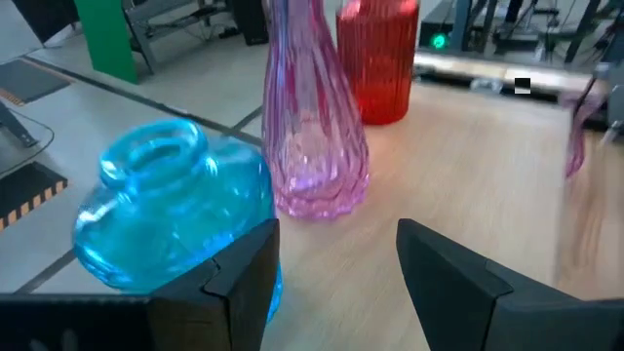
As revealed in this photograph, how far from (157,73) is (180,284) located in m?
3.40

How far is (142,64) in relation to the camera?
2981 mm

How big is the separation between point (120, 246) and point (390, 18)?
205mm

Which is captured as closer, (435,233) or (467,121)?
(435,233)

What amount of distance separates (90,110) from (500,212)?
122.75 inches

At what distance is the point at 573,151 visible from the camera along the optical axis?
1.144ft

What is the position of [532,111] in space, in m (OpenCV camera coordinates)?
(0.180, -0.055, 0.257)

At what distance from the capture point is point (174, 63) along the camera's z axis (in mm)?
3083

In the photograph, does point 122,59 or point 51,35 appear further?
point 51,35

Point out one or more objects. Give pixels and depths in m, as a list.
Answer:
- pink vase [312,137]: 0.173 m
- teal vase [176,219]: 0.097 m

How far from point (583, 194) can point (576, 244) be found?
82 millimetres

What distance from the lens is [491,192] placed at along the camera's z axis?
0.20 m

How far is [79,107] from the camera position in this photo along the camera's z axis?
2.62m

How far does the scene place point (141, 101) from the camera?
2.60 meters

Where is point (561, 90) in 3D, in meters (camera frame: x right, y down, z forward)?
(0.410, -0.146, 0.518)

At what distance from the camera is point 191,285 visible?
0.06 meters

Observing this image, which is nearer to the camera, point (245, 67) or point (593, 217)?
point (593, 217)

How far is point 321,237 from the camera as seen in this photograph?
0.618 ft
